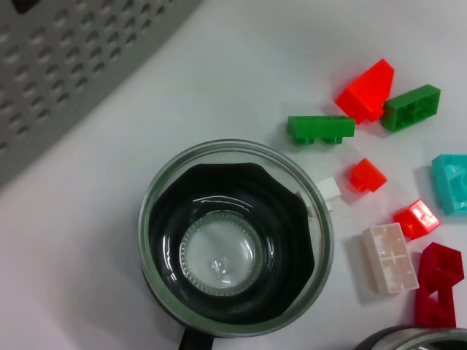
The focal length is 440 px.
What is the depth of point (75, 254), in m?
0.198
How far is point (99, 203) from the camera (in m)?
0.208
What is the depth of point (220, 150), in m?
0.181
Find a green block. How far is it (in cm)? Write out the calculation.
Pixel: (321, 128)
Opposite edges: (287, 130), (354, 129)
Size in pixels = √((354 - 287)² + (130 - 129)²) = 67 px
True size ≈ 3.4 cm
Depth = focal length · true size / size in pixels = 440 · 3.4 / 67 = 22.3 cm
